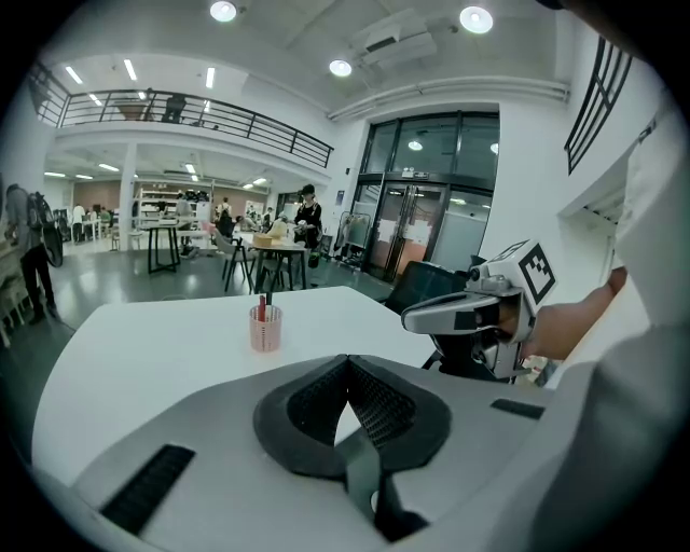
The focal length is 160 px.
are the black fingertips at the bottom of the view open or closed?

closed, tips touching

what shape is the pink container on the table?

round, like a cup

Next: depth of pixel [391, 157] minus depth of the red marker at [261, 309].

11.1 feet

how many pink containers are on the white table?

just one

